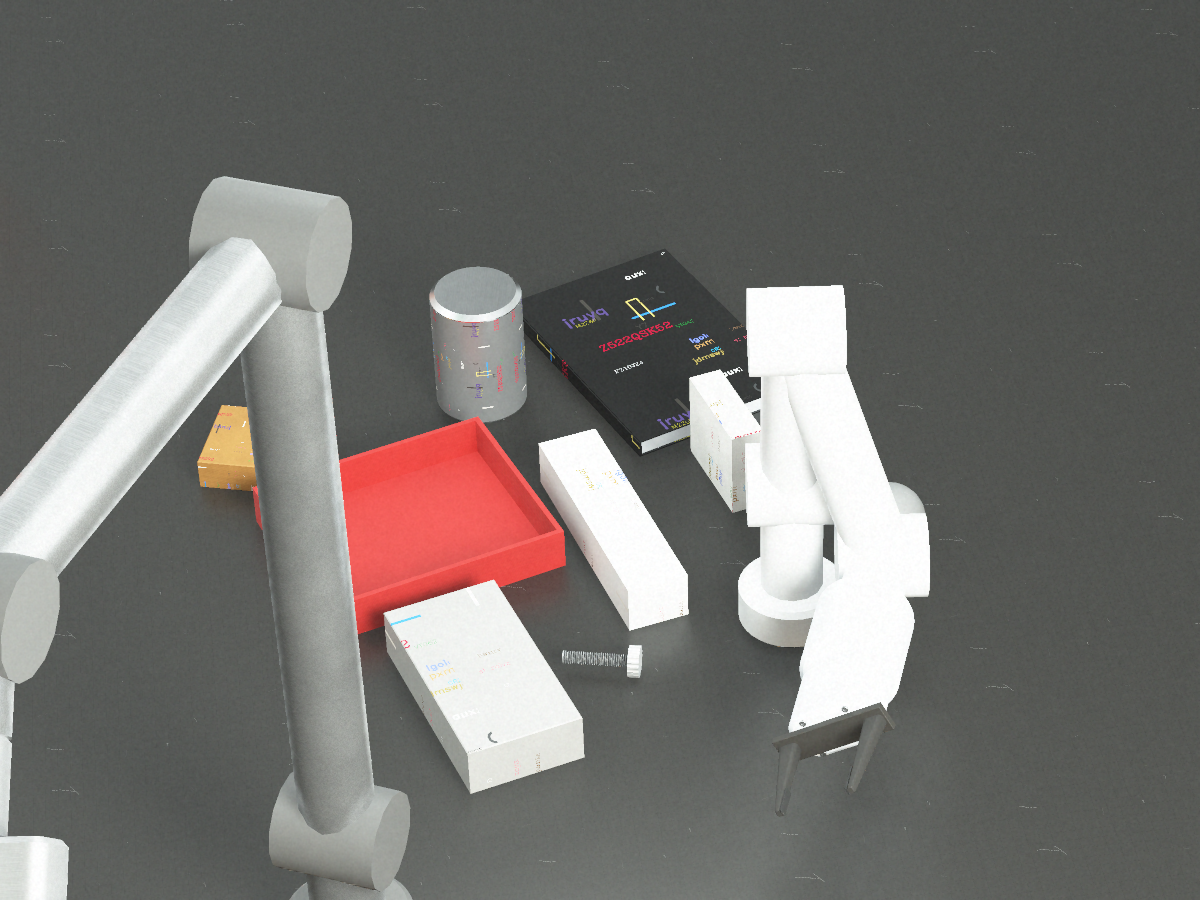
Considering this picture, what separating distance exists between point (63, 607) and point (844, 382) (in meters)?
0.655

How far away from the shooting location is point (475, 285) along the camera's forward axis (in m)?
2.890

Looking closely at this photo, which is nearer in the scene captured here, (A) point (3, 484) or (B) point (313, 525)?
(B) point (313, 525)

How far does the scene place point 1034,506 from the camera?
9.259ft

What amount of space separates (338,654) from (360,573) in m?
0.505

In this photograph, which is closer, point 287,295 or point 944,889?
point 287,295

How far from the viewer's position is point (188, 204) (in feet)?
10.459

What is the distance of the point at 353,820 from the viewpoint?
93.23 inches

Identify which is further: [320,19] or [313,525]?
[320,19]

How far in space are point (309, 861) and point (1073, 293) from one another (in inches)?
38.32

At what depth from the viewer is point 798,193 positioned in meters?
3.171

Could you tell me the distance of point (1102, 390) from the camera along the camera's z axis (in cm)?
293.5

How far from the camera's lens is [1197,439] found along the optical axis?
9.453ft

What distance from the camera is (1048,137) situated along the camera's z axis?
322.7 cm

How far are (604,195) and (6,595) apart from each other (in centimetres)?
134.5

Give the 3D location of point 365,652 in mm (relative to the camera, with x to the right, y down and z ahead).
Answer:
(-177, 152, 2713)

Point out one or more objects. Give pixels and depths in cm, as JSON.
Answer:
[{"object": "book", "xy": [641, 345], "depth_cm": 297.9}, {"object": "box", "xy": [613, 529], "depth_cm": 275.3}]

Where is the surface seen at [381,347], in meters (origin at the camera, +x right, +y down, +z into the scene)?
(-0.183, -0.086, 3.013)
